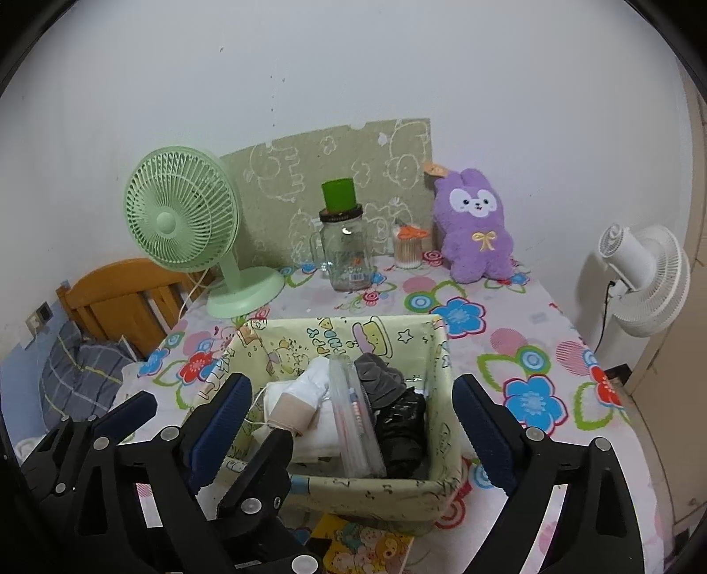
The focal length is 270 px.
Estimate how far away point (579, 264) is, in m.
0.54
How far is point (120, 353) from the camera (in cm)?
68.7
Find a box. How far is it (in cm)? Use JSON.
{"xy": [266, 349], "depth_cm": 27.6}
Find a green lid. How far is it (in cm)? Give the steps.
Position in the image: (340, 192)
Edge pixels: (324, 198), (355, 192)
Size in pixels = √((355 - 324)² + (198 - 192)²) = 32 px
Real size ≈ 4.8 cm
Distance = focal length × real size / size in pixels = 270 × 4.8 / 32 = 40.5 cm
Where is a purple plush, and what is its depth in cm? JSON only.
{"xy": [477, 246], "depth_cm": 40.6}
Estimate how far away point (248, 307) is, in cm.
47.0
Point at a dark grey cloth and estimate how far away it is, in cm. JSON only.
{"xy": [384, 383], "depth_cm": 23.0}
